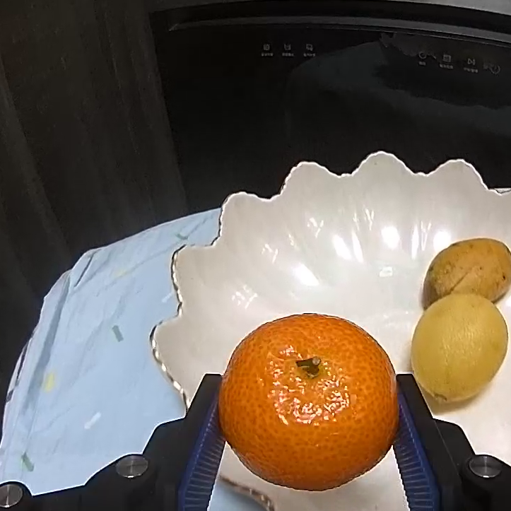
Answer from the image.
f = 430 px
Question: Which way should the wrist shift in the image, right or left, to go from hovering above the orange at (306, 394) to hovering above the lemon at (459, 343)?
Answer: right

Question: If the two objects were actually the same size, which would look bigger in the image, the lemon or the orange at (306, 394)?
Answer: the orange

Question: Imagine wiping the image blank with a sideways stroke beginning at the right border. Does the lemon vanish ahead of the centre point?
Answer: yes

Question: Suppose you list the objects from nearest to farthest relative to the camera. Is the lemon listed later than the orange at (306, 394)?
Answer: yes

